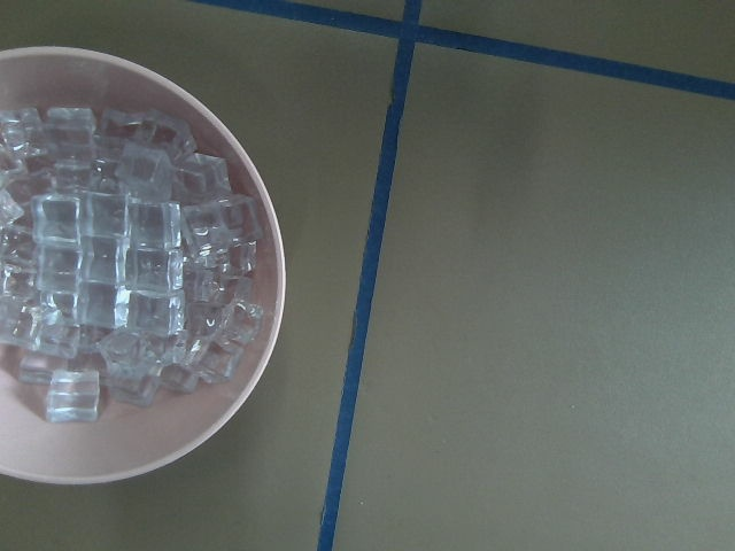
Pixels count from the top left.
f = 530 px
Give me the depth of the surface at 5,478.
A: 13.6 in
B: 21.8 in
A
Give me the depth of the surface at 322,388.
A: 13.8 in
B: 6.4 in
A
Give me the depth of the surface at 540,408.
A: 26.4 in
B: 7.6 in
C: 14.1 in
C
